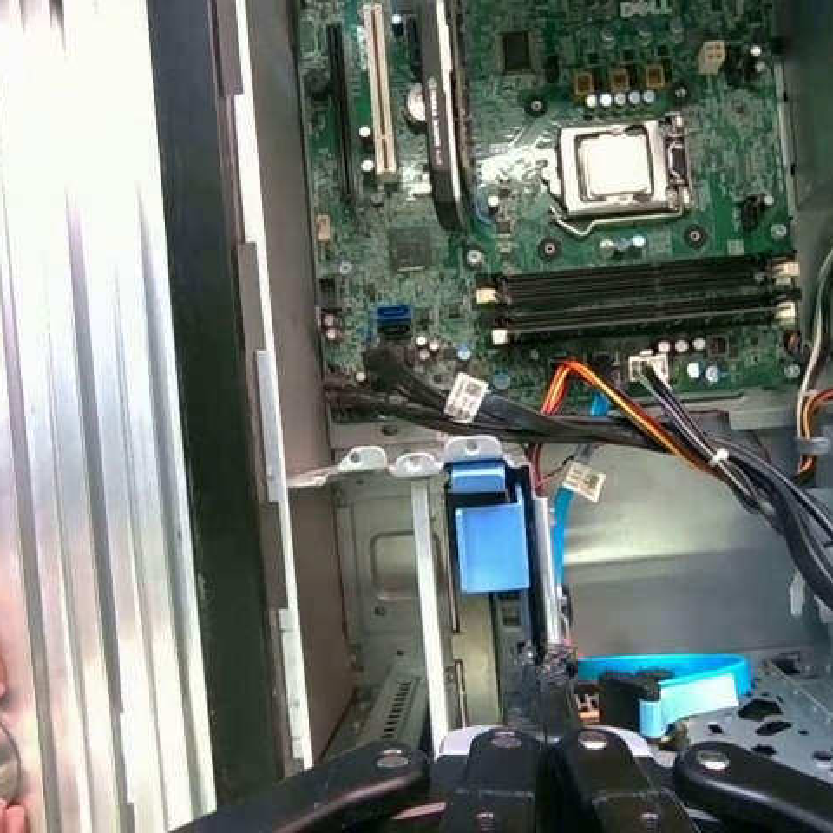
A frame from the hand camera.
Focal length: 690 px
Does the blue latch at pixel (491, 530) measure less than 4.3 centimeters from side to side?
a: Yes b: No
a: Yes
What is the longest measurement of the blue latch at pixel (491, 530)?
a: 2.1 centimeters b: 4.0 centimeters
b: 4.0 centimeters
